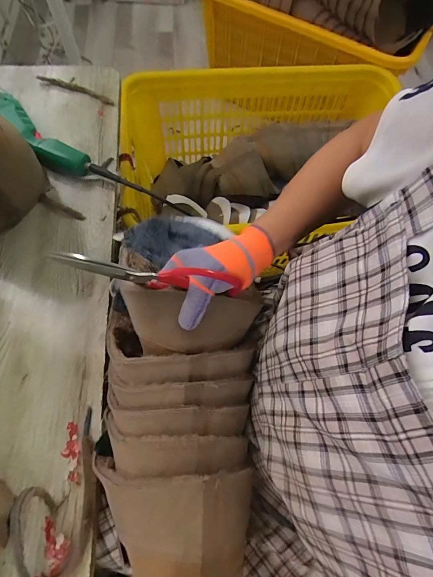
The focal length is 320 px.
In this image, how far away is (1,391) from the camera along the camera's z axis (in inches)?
15.86

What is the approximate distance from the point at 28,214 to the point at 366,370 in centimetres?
52.9

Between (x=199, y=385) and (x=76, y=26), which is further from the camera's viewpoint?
(x=76, y=26)

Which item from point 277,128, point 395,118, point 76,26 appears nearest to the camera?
point 395,118

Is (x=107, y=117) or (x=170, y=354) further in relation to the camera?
(x=107, y=117)

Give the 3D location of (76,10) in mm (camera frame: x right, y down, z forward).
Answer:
(-790, -1567, 1813)

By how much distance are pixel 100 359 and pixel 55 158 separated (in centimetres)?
33.5

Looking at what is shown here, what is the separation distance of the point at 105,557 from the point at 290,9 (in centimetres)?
139.0

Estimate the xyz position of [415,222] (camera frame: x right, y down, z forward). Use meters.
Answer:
(0.128, -0.043, 0.207)

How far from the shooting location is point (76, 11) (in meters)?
1.814

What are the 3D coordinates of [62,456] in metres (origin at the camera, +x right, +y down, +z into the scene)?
(-0.180, 0.196, 0.376)

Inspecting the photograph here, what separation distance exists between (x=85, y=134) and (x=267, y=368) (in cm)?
51.7

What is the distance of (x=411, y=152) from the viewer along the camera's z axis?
264 millimetres

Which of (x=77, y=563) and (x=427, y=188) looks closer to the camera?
(x=427, y=188)

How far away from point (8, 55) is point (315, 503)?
6.427 ft

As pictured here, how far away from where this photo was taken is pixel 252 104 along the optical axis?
972 millimetres

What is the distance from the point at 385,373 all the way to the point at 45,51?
1924 mm

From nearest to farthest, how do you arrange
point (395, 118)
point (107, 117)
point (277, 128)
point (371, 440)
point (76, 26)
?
point (371, 440), point (395, 118), point (107, 117), point (277, 128), point (76, 26)

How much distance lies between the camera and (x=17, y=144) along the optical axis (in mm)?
441

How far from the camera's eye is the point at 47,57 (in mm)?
1495

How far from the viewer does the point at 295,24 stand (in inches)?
36.68

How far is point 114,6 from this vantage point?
1.756m

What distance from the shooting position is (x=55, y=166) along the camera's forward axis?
53.3 centimetres
